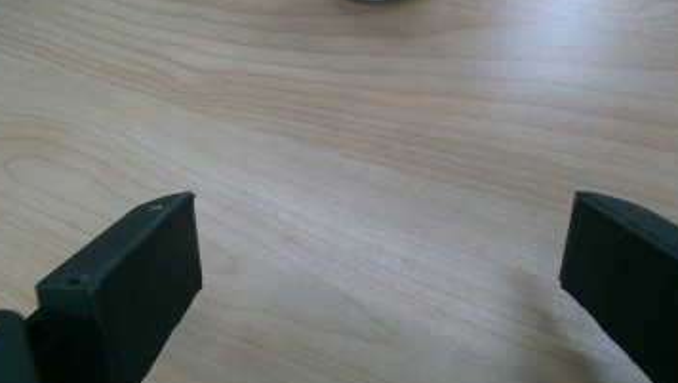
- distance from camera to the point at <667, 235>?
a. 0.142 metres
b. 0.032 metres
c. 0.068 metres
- c. 0.068 metres
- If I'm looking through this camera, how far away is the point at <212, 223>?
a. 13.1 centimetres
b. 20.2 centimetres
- a. 13.1 centimetres
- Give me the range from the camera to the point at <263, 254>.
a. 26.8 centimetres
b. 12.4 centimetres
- b. 12.4 centimetres
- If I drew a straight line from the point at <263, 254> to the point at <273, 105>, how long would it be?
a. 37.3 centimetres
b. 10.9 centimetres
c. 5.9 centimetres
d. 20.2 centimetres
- c. 5.9 centimetres
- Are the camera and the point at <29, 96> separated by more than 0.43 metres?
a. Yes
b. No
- b. No
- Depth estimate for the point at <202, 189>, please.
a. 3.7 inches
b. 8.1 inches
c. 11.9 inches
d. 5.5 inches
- d. 5.5 inches
